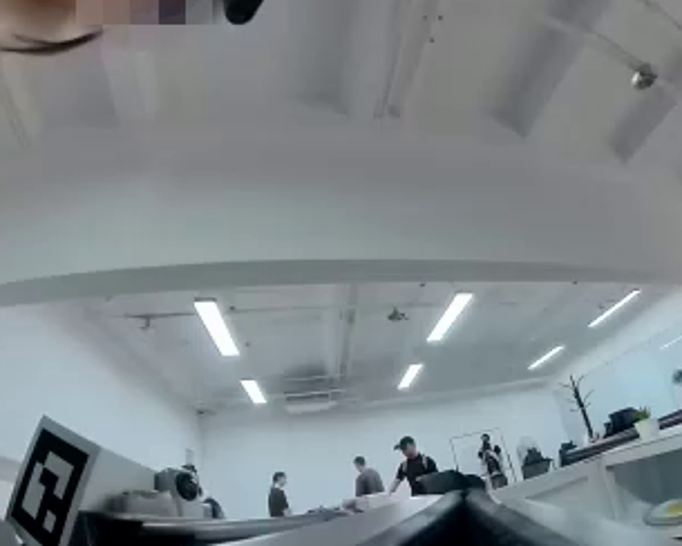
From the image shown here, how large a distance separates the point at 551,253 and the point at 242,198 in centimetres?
184.1

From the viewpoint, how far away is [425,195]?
200.0cm

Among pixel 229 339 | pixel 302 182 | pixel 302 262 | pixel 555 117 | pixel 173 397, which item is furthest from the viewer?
pixel 173 397

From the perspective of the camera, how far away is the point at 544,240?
1.93 m

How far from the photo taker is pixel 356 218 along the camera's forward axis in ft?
6.07

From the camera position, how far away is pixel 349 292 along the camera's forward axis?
3.99 metres

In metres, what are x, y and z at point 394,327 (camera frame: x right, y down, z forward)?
(0.714, 0.751, 4.621)

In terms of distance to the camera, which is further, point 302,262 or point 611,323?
point 611,323

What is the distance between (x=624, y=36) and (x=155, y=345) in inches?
228.23

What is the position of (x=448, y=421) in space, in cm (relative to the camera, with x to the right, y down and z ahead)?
(172.3, 255.9, 522.7)

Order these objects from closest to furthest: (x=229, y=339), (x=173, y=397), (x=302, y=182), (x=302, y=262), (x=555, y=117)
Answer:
1. (x=302, y=262)
2. (x=302, y=182)
3. (x=555, y=117)
4. (x=229, y=339)
5. (x=173, y=397)

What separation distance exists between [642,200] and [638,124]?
2.578 feet

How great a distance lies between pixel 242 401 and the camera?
5.77 m

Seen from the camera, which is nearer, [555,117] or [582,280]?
[582,280]

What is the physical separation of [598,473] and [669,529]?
0.747ft

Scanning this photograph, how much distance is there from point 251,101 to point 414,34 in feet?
3.79

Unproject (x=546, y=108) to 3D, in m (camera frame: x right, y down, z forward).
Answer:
(1.572, -1.448, 2.349)

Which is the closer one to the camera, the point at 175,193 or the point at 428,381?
the point at 175,193

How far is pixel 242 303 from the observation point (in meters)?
3.98

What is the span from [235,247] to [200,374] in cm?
410.0

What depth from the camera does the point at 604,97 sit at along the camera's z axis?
2.24 meters

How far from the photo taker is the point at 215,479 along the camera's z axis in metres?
5.08

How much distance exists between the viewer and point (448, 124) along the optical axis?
2.48 m
